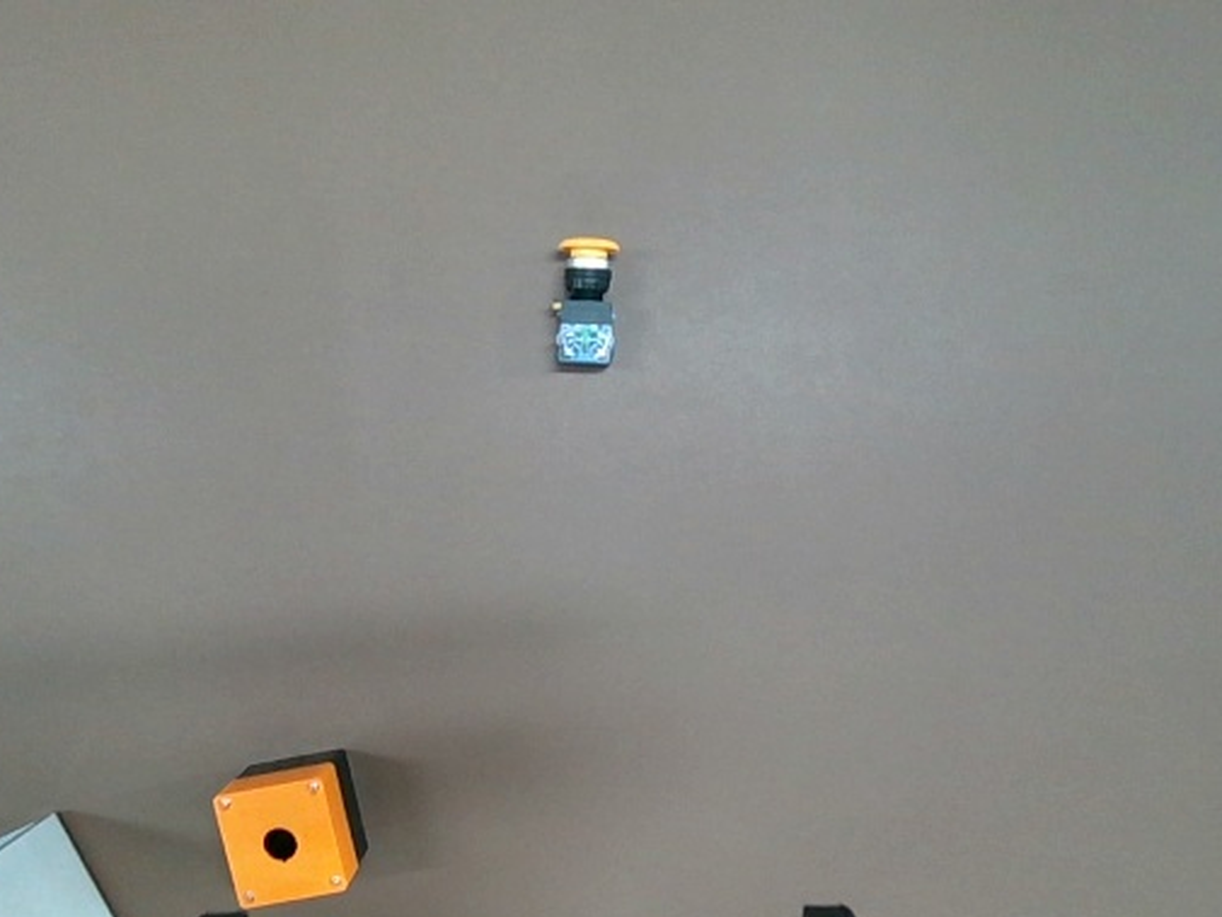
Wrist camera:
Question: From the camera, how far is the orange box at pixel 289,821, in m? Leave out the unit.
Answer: 0.589

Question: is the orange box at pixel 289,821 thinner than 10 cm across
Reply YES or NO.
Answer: YES

